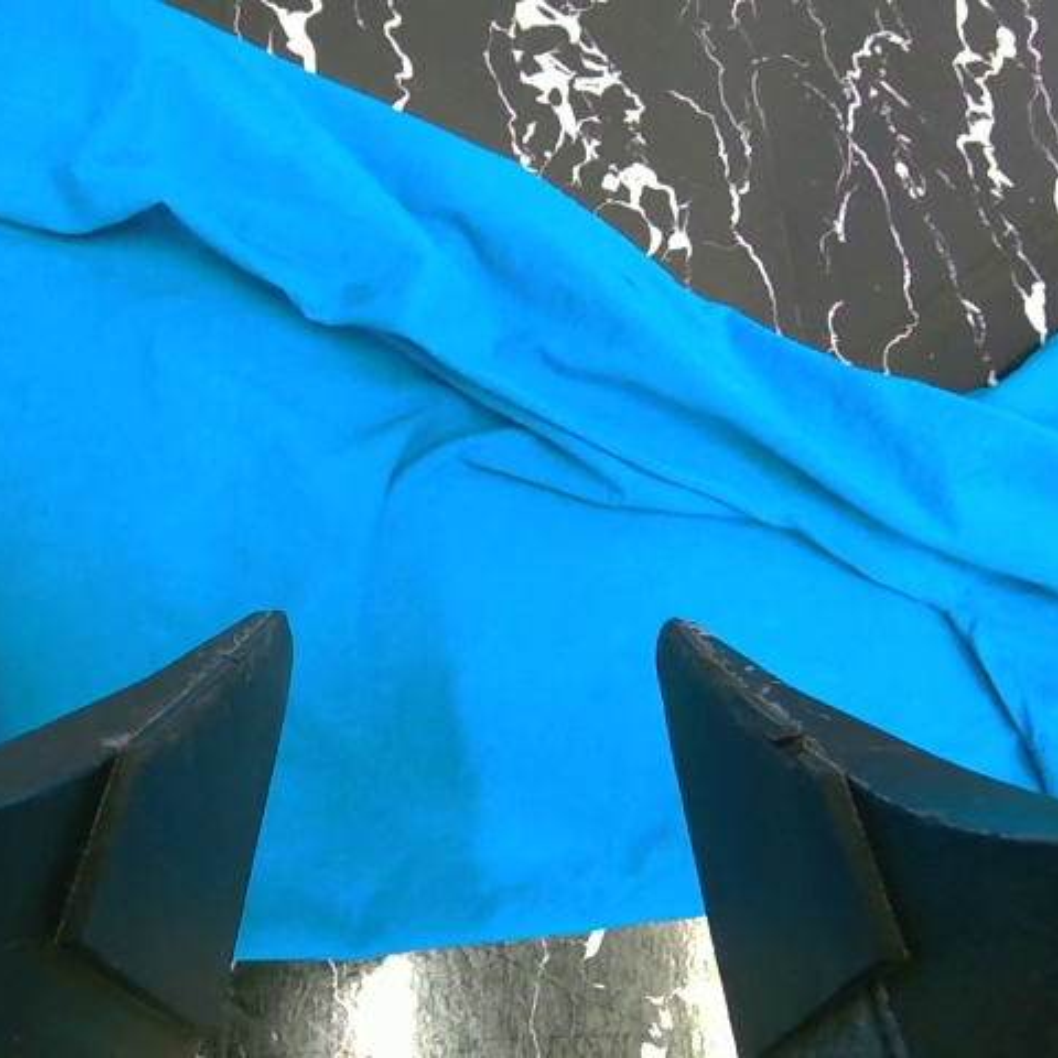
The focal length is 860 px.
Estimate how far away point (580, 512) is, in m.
0.272
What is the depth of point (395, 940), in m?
0.217
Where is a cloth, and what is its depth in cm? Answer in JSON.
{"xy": [188, 342], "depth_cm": 25.2}
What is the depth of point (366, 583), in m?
0.245
